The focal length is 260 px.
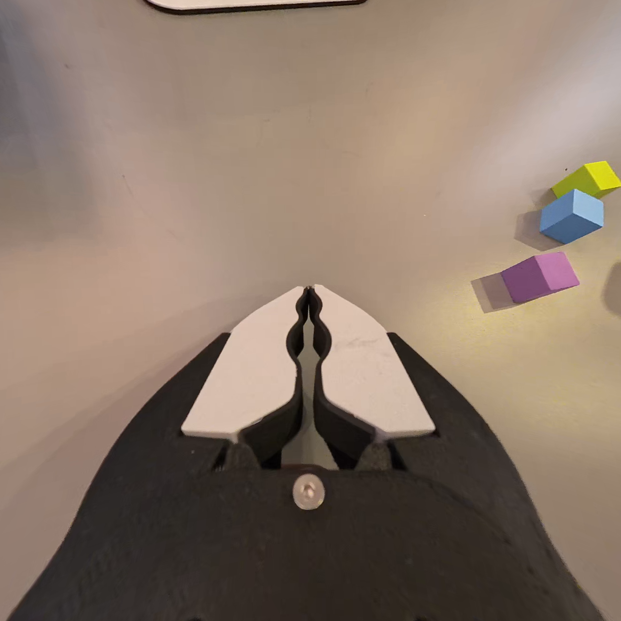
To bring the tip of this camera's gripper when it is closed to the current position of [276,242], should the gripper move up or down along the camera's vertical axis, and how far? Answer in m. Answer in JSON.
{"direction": "up", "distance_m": 0.035}

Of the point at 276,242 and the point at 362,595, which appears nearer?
the point at 362,595

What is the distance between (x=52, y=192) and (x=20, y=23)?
0.498ft

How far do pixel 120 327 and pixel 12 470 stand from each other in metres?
0.07

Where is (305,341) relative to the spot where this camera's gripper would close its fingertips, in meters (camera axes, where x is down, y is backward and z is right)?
(0.029, -0.013, -0.003)

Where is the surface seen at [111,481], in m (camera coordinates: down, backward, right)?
(0.035, -0.054, -0.041)

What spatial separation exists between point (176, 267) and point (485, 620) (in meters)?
0.17

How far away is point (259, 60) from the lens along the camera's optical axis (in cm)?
21.8

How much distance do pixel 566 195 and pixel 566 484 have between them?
7.96 inches

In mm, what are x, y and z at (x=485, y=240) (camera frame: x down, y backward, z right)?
(-54, -201, 136)

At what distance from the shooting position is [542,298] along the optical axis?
0.19 m

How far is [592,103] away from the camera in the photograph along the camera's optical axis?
28.0 centimetres

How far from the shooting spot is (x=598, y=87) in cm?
29.2

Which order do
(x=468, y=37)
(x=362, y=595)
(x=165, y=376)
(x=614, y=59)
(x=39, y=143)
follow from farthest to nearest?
(x=614, y=59) > (x=468, y=37) > (x=39, y=143) > (x=165, y=376) > (x=362, y=595)

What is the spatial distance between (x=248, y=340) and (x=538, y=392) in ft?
0.63

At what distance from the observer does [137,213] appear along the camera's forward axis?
16.2 centimetres

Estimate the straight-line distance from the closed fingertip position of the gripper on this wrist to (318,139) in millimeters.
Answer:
138

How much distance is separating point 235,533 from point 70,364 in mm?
142

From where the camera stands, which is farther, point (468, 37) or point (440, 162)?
point (468, 37)

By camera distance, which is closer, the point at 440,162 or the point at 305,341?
the point at 305,341

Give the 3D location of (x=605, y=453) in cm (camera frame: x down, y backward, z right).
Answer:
(9.1, -16.4, 18.6)

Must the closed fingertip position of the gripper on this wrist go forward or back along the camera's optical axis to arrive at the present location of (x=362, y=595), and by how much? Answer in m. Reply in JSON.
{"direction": "back", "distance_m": 0.105}

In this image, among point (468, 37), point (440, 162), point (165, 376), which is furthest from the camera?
point (468, 37)

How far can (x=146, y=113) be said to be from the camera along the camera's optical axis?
184 mm

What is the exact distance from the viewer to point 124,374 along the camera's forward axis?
0.14 metres

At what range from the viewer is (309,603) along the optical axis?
37mm

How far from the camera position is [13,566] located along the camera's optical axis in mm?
108
